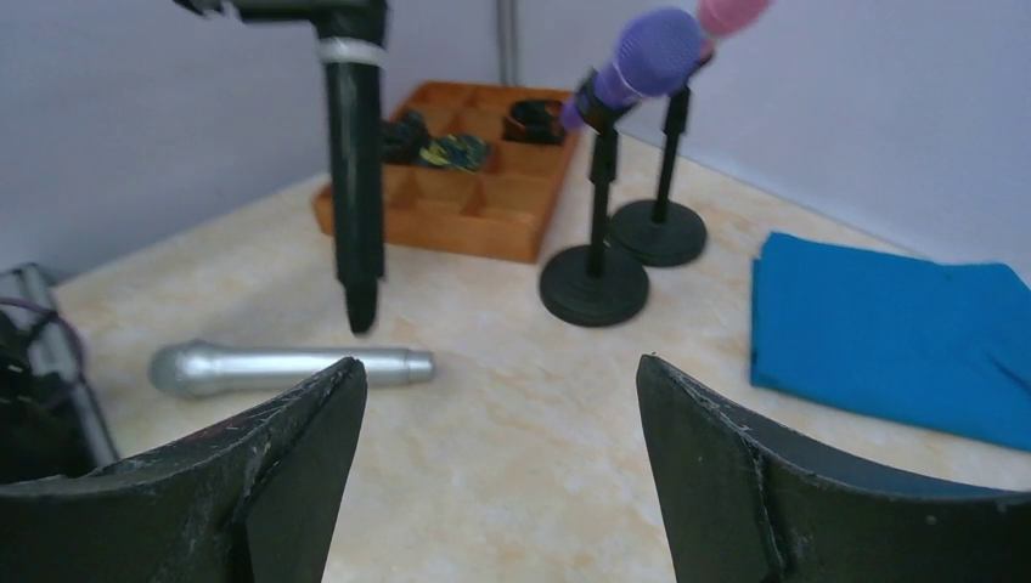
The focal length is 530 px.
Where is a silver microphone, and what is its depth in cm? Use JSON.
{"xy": [198, 369], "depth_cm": 43.4}
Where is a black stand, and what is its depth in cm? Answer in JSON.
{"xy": [592, 276], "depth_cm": 52.1}
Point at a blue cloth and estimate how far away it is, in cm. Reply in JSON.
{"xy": [893, 334], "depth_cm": 45.7}
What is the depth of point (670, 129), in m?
0.51
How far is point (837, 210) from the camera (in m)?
0.64
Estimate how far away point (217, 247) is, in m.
0.61
